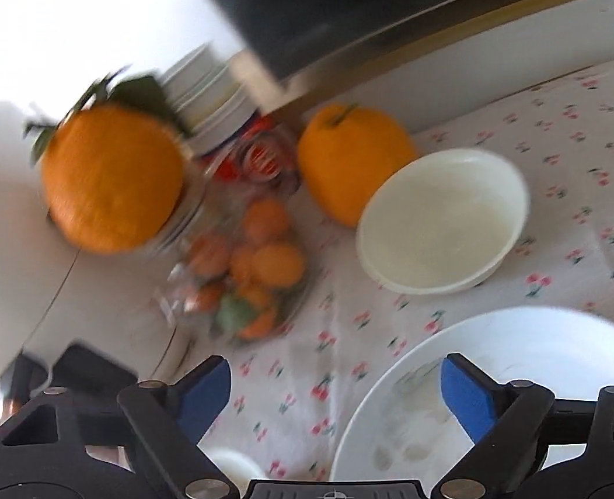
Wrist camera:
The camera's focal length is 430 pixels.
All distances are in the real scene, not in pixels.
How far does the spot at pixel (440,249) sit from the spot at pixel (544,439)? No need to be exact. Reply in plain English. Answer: Best guess: 242 mm.
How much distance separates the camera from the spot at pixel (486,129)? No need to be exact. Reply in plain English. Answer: Estimated at 370 mm.
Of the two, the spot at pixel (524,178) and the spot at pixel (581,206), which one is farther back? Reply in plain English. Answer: I think the spot at pixel (524,178).
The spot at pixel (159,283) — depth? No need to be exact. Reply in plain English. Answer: It's 354 mm away.
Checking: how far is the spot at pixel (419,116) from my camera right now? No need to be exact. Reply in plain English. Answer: The camera is 401 mm from the spot at pixel (419,116).
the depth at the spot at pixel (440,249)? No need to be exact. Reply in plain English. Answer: That's 305 mm.
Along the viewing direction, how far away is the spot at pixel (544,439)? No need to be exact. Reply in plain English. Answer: It's roughly 71 mm from the lens.
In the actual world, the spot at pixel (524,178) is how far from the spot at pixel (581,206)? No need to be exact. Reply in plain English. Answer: I'd say 57 mm.
